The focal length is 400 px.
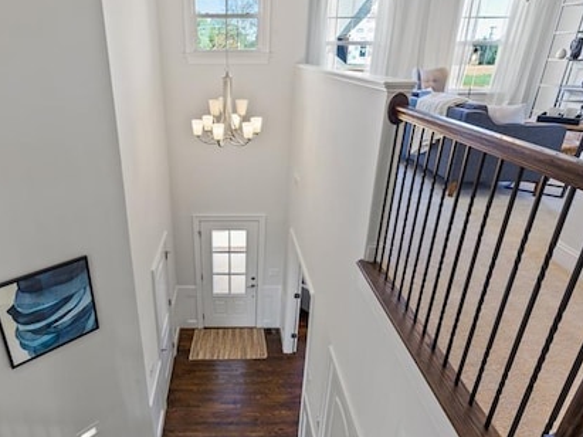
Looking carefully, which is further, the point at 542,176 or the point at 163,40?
the point at 163,40

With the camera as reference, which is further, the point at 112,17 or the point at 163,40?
the point at 163,40

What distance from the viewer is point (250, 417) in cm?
475

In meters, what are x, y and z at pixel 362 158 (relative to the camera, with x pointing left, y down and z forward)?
(-0.41, -0.36, 2.53)

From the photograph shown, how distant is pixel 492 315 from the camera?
2.26m

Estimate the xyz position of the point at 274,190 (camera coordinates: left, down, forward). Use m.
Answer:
(0.27, -0.38, 5.68)

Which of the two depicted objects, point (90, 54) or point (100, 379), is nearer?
point (90, 54)

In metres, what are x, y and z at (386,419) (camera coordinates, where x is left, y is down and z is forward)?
(-0.48, 1.04, 2.10)

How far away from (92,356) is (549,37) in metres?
8.48

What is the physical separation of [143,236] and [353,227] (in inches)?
83.6

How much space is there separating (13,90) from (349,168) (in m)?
2.27

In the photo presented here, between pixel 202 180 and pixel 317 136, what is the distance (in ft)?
7.24

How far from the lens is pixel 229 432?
4.52 m

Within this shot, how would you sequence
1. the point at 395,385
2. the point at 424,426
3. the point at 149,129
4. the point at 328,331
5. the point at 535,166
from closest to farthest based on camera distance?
1. the point at 535,166
2. the point at 424,426
3. the point at 395,385
4. the point at 328,331
5. the point at 149,129

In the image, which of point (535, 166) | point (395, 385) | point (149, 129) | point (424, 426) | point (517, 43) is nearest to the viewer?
point (535, 166)

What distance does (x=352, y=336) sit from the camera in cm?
268

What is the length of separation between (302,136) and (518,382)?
10.8 ft

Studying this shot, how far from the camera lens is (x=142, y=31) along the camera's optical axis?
150 inches

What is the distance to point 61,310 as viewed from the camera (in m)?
3.01

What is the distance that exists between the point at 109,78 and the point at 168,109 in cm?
243

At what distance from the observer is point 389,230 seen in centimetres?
246

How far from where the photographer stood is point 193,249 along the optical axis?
19.2ft

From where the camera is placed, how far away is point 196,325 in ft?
20.6
